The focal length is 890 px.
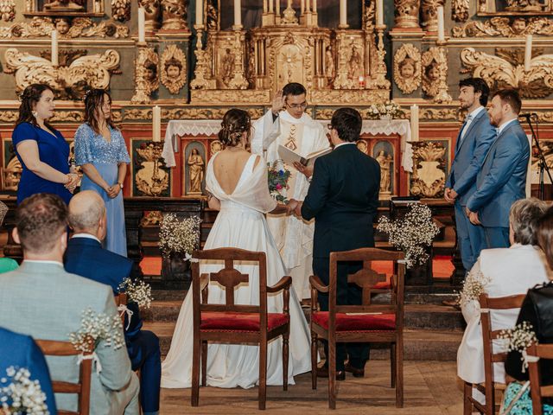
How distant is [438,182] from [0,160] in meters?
5.25

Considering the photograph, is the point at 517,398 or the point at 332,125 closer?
the point at 517,398

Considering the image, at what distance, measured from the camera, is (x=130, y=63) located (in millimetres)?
11297

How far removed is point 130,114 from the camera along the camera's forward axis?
10469mm

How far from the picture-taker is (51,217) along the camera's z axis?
328 centimetres

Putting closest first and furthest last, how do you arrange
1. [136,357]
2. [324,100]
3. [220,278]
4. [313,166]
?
[136,357], [220,278], [313,166], [324,100]

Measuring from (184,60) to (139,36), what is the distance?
1106 mm

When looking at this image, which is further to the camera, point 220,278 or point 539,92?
point 539,92

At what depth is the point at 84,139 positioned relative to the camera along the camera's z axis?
6785 millimetres

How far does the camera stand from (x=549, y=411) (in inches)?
145

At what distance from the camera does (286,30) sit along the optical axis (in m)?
10.6

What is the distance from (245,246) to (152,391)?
1.74m

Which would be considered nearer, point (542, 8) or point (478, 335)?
point (478, 335)

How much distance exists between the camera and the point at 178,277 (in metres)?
7.56

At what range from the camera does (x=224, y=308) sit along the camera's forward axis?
543 centimetres

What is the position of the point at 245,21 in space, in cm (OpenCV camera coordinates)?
(-39, -236, 1136)

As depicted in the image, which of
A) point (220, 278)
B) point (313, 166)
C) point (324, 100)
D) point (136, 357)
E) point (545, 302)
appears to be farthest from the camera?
point (324, 100)

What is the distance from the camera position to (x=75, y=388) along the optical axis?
11.1 feet

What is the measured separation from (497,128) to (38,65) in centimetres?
650

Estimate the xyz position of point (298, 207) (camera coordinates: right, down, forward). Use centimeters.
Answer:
(16, 0, 642)

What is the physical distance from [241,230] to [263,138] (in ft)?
4.29

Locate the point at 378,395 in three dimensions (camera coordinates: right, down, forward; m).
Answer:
(0.66, 1.23, 5.86)

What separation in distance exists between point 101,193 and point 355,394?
2497 mm
